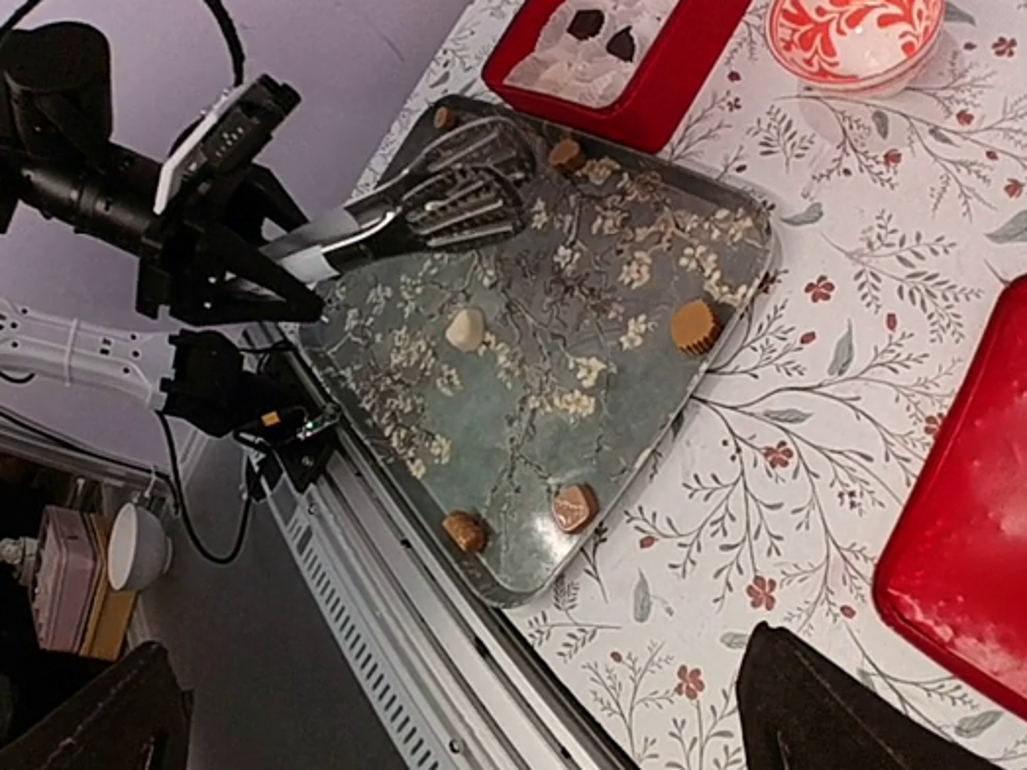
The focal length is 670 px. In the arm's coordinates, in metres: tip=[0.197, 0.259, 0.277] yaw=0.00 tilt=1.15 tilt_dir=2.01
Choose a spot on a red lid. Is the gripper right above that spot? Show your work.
Red lid: at (976, 570)
Spot straight below the gripper: (852, 647)
Gap right in the image: about 0.068 m
Gap up in the image: about 0.019 m
Image right, in the arm's axes = (cos(yaw), sin(yaw)) = (cos(0.00), sin(0.00)) = (1.000, 0.000)
Image up, in the arm's axes = (-sin(yaw), cos(yaw)) = (0.000, 1.000)
Move = gap right * image right + gap up * image up = 0.068 * (1.000, 0.000) + 0.019 * (0.000, 1.000) = (0.068, 0.019) m
New position = tip + move = (0.197, 0.259) + (0.068, 0.019) = (0.265, 0.278) m
Length of the move = sqrt(0.068^2 + 0.019^2) = 0.071 m
Lined up (within 0.02 m)? 0.071 >= 0.02, so no
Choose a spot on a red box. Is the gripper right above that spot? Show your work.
Red box: at (672, 73)
Spot straight below the gripper: (852, 647)
Gap right in the image: about -0.006 m
Gap up in the image: about 0.374 m
Image right, in the arm's axes = (cos(yaw), sin(yaw)) = (cos(0.00), sin(0.00)) = (1.000, 0.000)
Image up, in the arm's axes = (-sin(yaw), cos(yaw)) = (0.000, 1.000)
Move = gap right * image right + gap up * image up = -0.006 * (1.000, 0.000) + 0.374 * (0.000, 1.000) = (-0.006, 0.374) m
New position = tip + move = (0.197, 0.259) + (-0.006, 0.374) = (0.191, 0.633) m
Length of the move = sqrt((-0.006)^2 + 0.374^2) = 0.374 m
Lined up (within 0.02 m)? 0.374 >= 0.02, so no
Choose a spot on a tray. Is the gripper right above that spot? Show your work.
Tray: at (576, 384)
Spot straight below the gripper: (852, 647)
Gap right in the image: about -0.141 m
Gap up in the image: about 0.193 m
Image right, in the arm's axes = (cos(yaw), sin(yaw)) = (cos(0.00), sin(0.00)) = (1.000, 0.000)
Image up, in the arm's axes = (-sin(yaw), cos(yaw)) = (0.000, 1.000)
Move = gap right * image right + gap up * image up = -0.141 * (1.000, 0.000) + 0.193 * (0.000, 1.000) = (-0.141, 0.193) m
New position = tip + move = (0.197, 0.259) + (-0.141, 0.193) = (0.056, 0.452) m
Length of the move = sqrt((-0.141)^2 + 0.193^2) = 0.239 m
Lined up (within 0.02 m)? 0.239 >= 0.02, so no
